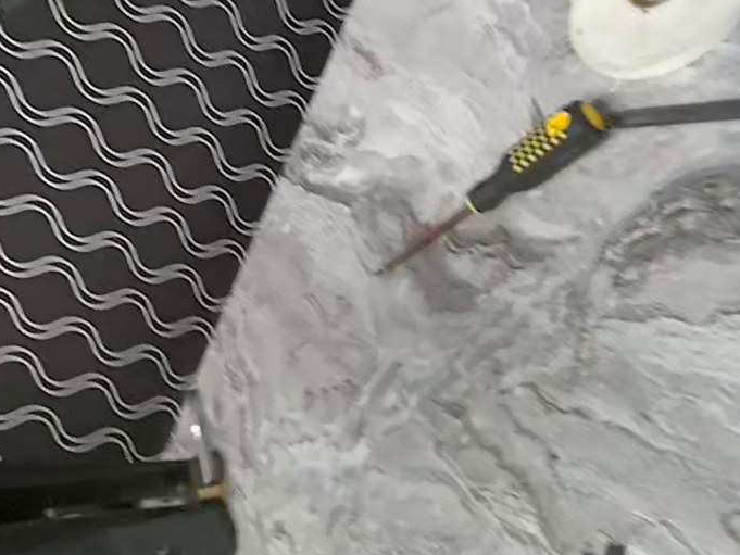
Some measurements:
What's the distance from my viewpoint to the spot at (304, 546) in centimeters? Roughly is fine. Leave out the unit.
51
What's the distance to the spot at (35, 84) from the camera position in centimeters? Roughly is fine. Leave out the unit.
60
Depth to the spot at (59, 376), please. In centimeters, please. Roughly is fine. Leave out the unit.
67
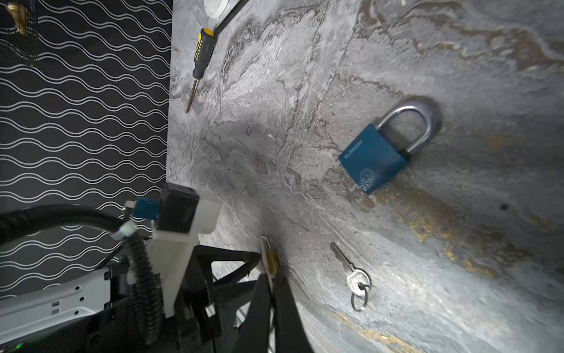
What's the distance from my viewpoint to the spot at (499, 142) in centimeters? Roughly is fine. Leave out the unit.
10
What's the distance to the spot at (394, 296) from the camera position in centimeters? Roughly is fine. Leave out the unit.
14
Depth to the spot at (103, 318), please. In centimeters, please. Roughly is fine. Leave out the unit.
15
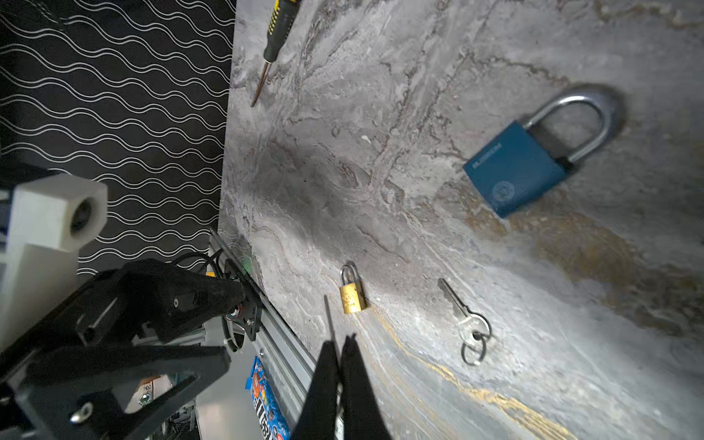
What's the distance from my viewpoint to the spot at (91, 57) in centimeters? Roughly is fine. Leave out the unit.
50
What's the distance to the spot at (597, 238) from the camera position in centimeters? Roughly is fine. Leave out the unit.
11
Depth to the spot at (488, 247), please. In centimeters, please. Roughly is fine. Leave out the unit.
15
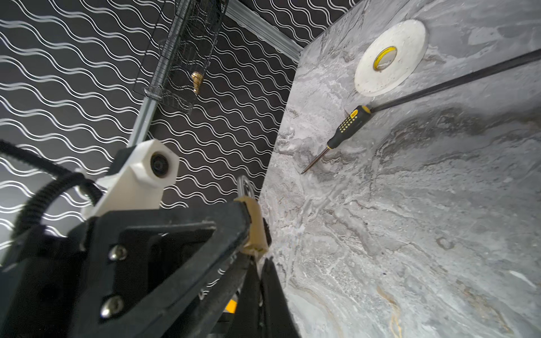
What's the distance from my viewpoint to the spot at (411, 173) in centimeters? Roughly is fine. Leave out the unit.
25
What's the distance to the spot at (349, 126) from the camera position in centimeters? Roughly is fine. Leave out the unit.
34
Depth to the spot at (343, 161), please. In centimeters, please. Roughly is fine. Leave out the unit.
36
